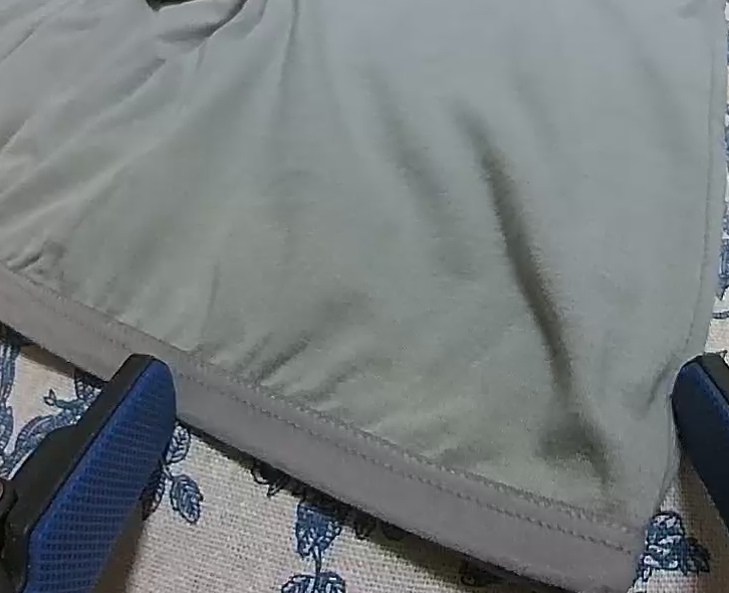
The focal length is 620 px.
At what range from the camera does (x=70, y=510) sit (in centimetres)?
7.8

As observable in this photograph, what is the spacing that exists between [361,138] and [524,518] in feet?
0.373

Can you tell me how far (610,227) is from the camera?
13.7 cm

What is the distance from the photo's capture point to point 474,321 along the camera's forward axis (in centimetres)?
12.4

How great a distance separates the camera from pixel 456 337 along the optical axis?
0.122m

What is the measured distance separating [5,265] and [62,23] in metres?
0.152

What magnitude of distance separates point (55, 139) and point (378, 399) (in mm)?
133

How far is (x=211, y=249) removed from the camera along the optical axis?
143 millimetres

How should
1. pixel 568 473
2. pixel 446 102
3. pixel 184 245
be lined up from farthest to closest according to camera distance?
pixel 446 102 > pixel 184 245 > pixel 568 473

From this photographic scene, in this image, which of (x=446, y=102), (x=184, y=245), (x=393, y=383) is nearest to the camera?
(x=393, y=383)

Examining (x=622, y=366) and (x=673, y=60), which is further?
(x=673, y=60)

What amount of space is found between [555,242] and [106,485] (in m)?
0.103

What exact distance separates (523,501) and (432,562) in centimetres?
1.9

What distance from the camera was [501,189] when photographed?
14.9 cm

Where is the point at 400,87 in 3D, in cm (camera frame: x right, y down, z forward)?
(1.1, -6.4, 18.4)

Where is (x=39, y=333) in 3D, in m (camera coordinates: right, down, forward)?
(-0.074, 0.011, 0.128)

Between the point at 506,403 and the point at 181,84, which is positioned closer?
the point at 506,403

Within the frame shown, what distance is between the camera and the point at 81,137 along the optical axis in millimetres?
173

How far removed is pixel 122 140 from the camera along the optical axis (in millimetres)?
172

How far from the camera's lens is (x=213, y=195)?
15.7 centimetres

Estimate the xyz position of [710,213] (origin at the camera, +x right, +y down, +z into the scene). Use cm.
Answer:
(8.7, -1.8, 13.8)

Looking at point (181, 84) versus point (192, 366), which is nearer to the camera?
point (192, 366)
